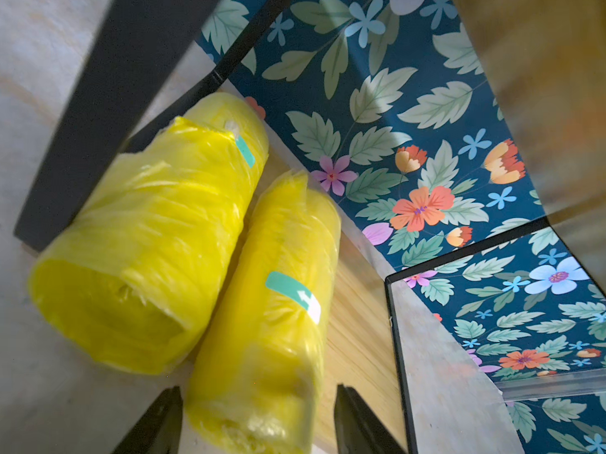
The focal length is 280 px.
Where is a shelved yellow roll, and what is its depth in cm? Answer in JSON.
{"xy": [128, 277], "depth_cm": 6.7}
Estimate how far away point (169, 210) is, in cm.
8.6
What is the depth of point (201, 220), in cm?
9.4
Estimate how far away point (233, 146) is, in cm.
12.9
